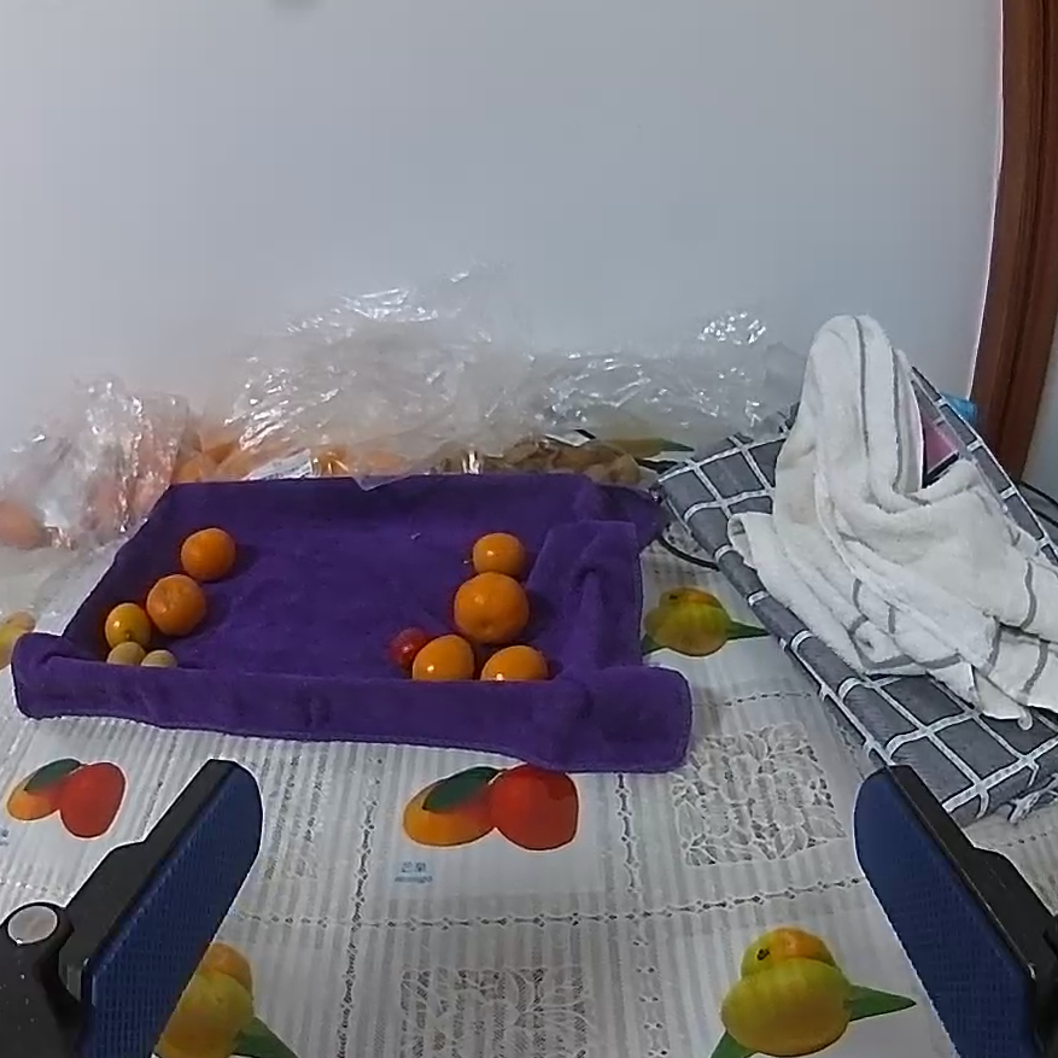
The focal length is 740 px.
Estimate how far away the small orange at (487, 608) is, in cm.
41.3
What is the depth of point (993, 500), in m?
0.378
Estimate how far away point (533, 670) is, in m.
0.382
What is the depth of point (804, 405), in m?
0.518
